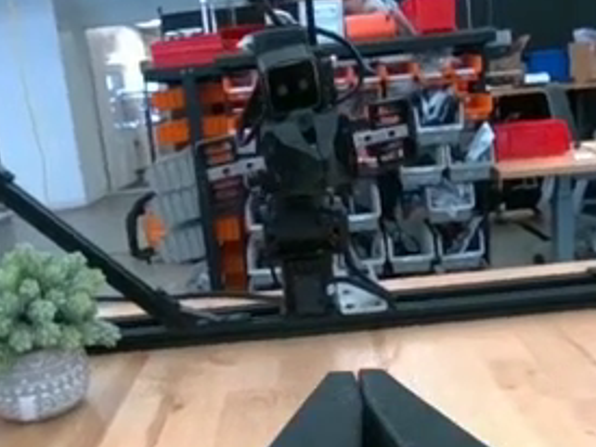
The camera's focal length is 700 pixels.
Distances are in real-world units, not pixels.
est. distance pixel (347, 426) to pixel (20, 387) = 0.550 meters
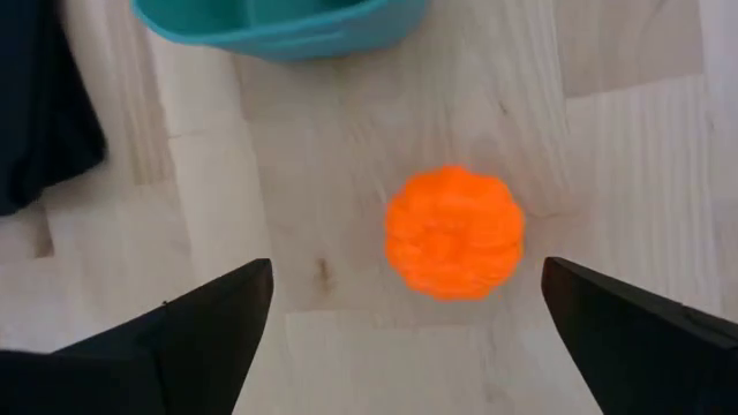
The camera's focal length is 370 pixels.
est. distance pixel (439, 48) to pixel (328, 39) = 0.053 meters
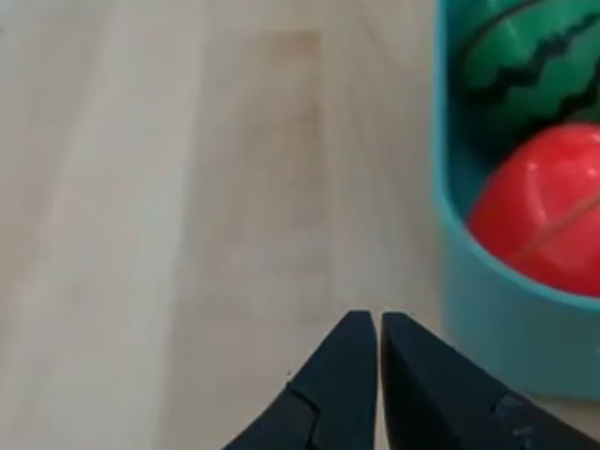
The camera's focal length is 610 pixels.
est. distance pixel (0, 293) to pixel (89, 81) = 0.103 meters
